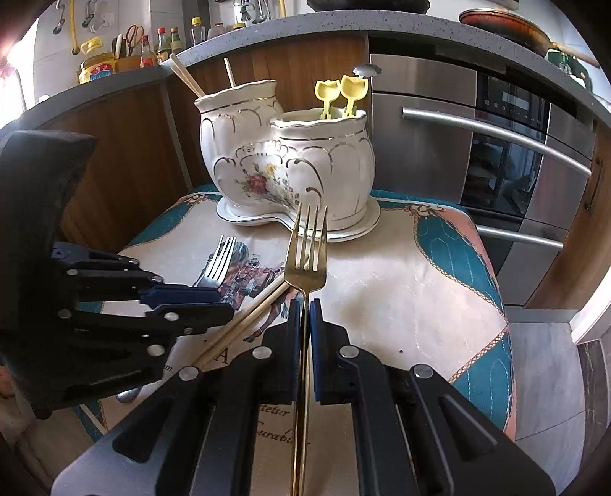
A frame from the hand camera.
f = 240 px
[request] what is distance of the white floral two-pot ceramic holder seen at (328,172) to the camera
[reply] 0.166 m
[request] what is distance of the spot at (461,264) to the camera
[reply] 0.181 m
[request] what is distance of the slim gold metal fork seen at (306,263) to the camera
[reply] 0.147 m
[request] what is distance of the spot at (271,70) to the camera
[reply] 0.351 m
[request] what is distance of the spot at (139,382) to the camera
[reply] 0.071 m
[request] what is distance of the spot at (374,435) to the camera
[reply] 0.042 m
